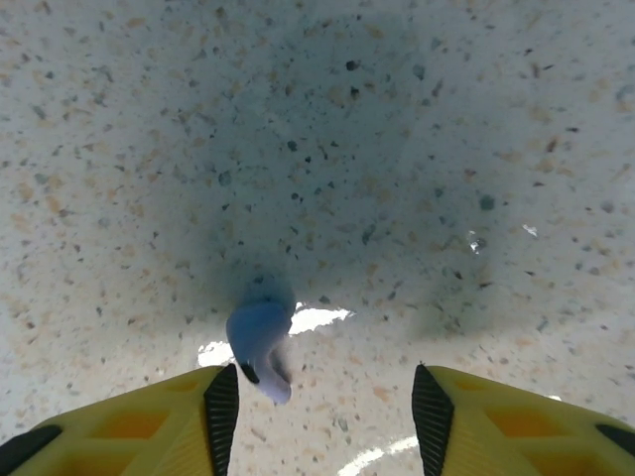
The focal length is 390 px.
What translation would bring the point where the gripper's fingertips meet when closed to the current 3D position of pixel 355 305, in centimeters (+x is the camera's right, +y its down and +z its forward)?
(0.8, -1.8, 0.9)

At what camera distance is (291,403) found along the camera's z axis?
0.11m

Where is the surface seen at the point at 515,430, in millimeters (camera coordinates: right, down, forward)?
(36, 35, 70)

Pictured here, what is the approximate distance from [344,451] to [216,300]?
0.06 meters

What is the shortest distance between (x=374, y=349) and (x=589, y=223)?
6.1 cm

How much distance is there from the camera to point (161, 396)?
74 mm

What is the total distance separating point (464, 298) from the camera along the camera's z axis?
0.10 m

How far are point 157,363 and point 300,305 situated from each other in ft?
0.15

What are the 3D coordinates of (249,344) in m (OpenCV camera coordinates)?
(-0.017, 0.025, 0.096)

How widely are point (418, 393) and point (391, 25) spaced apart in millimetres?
81

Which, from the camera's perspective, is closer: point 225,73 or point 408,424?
point 225,73

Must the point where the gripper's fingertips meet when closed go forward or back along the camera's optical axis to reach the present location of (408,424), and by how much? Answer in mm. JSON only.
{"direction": "forward", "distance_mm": 22}

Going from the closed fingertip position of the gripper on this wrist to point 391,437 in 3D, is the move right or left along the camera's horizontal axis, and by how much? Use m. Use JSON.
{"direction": "right", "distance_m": 0.021}

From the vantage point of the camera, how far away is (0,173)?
0.307 feet

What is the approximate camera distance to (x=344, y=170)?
3.53 inches

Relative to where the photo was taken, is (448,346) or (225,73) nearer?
(225,73)

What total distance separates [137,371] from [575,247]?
0.12 m

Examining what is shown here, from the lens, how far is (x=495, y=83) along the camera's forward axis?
8.2 cm

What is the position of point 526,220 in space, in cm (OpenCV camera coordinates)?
(4.9, -0.5, 9.2)

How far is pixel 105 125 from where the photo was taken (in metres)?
0.09

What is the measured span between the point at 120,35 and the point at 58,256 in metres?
0.06

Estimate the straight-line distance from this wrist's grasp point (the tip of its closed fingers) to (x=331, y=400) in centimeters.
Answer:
2.3

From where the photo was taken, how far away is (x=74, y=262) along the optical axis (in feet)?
0.33

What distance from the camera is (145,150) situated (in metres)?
0.09

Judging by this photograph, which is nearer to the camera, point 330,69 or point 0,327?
point 330,69
